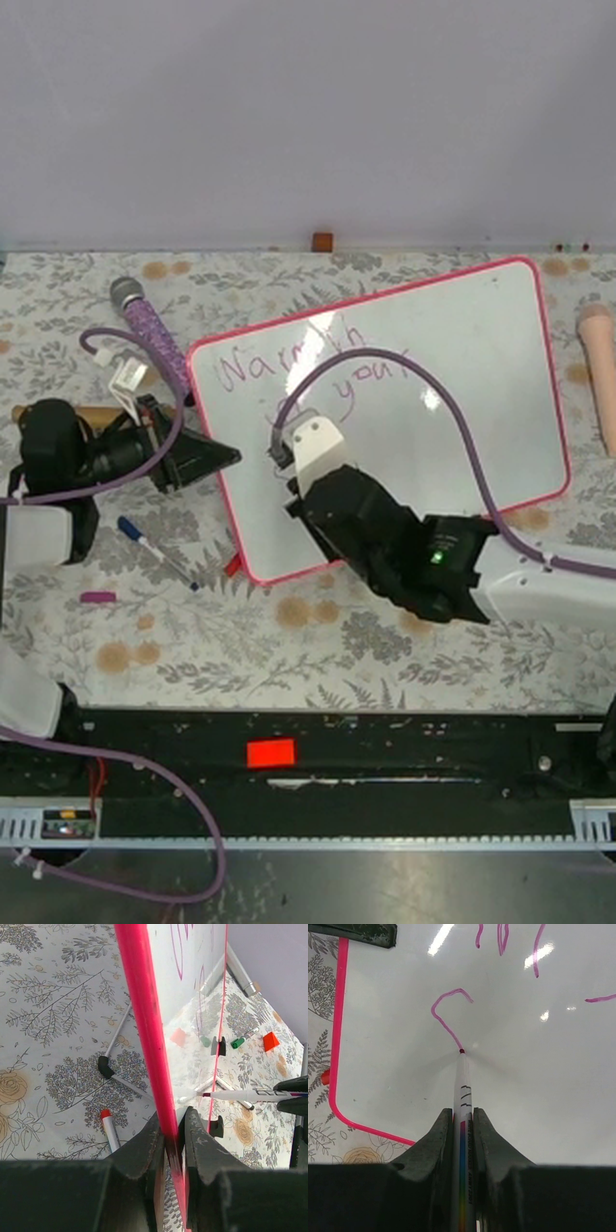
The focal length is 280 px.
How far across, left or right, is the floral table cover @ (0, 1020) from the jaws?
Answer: 15.9 centimetres to the left
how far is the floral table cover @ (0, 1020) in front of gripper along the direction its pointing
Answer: roughly 12.0 centimetres
